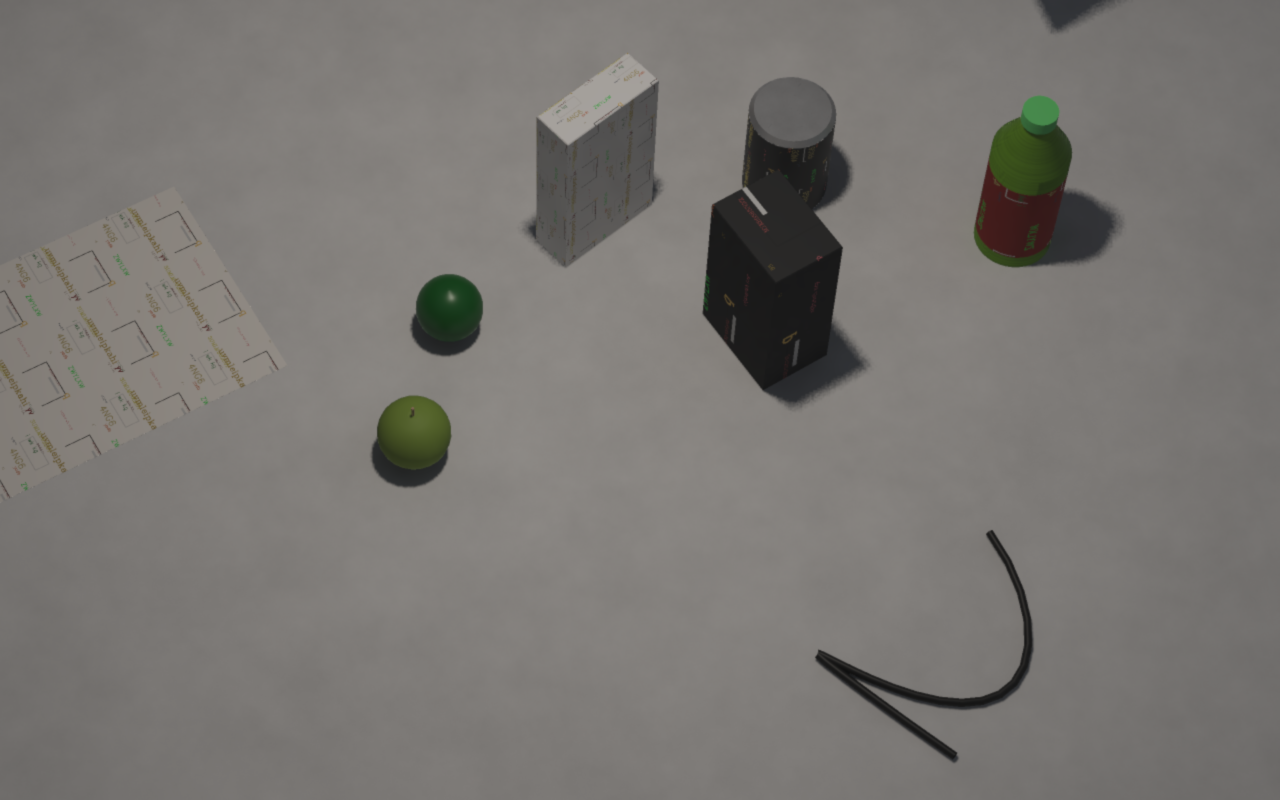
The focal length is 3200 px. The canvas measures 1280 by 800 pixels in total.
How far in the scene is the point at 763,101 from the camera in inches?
106.32

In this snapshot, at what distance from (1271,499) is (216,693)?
87.6 centimetres

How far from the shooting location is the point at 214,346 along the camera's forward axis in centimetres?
268.8

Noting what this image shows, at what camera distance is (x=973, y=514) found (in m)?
2.626

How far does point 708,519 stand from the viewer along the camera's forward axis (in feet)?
8.584

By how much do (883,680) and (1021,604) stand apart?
0.439 ft

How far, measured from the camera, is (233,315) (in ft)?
8.872

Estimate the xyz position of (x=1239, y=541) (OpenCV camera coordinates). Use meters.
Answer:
(0.491, 0.116, 2.621)

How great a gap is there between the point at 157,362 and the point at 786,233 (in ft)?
1.780

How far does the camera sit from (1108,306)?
2.736 meters

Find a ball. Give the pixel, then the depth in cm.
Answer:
(449, 307), 265.3 cm

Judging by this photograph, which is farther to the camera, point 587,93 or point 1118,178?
point 1118,178

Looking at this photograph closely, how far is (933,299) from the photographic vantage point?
2.734 meters

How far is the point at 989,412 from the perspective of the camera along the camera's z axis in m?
2.677

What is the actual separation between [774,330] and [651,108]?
214 millimetres

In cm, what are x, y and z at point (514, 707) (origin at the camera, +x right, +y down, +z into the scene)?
(-9.9, 24.2, 252.4)

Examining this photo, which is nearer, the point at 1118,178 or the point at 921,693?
the point at 921,693
